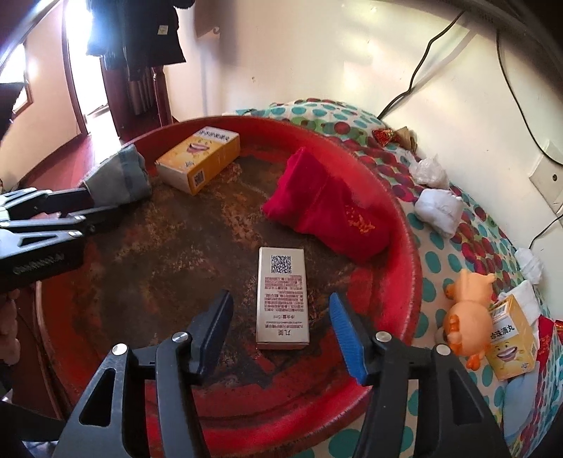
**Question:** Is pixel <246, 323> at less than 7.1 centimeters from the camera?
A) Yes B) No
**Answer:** B

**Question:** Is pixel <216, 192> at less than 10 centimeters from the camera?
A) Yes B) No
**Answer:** B

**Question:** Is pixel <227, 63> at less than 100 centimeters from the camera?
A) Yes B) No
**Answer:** A

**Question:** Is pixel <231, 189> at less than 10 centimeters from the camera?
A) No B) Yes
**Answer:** A

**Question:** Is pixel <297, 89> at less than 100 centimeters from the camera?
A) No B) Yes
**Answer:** B

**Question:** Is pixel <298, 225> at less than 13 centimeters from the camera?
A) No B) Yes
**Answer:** A

